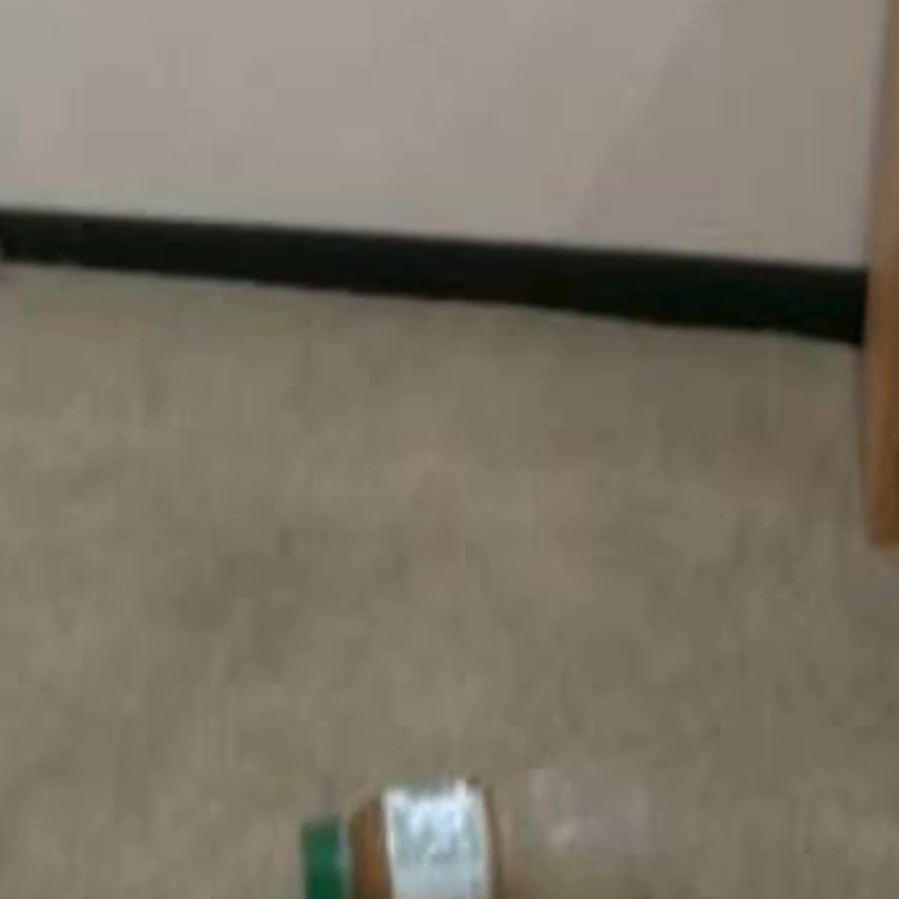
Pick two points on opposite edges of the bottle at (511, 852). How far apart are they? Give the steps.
Physical span ≈ 17.5 cm
Edges: (304, 874), (648, 839)
Span in the image = √((648 - 304)² + (874 - 839)²) = 346 px
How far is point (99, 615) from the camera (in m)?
0.855
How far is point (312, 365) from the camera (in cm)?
115.9
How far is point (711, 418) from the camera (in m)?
1.033
